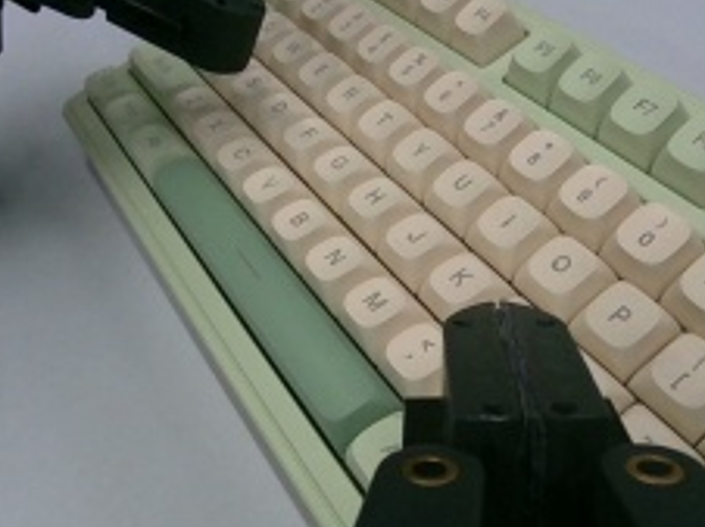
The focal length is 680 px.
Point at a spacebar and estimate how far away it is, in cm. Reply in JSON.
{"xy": [335, 385], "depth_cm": 15.0}
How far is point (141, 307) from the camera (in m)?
0.213
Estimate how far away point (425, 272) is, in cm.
16.3
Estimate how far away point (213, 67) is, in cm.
19.0
